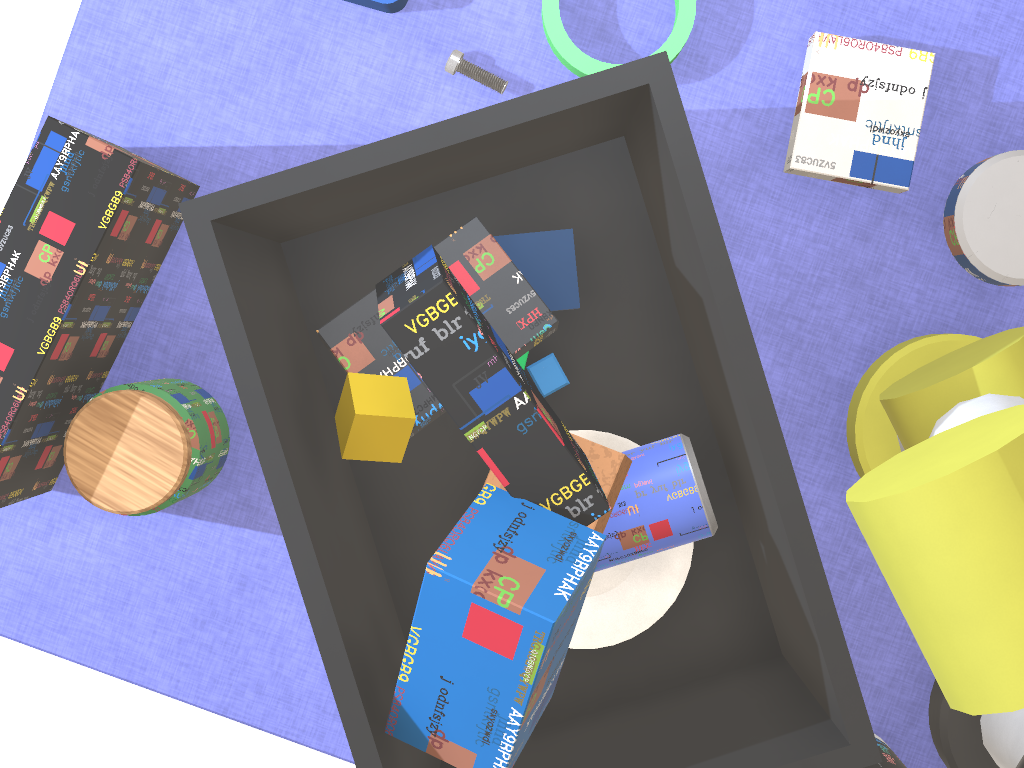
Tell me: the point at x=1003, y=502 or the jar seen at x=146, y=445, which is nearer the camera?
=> The point at x=1003, y=502
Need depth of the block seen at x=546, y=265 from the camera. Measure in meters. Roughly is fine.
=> 0.95 metres
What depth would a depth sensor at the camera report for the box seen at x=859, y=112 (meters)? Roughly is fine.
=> 0.97 metres
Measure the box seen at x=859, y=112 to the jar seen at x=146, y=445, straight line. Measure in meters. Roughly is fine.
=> 0.48 metres
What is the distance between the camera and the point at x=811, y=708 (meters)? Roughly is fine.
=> 0.87 metres
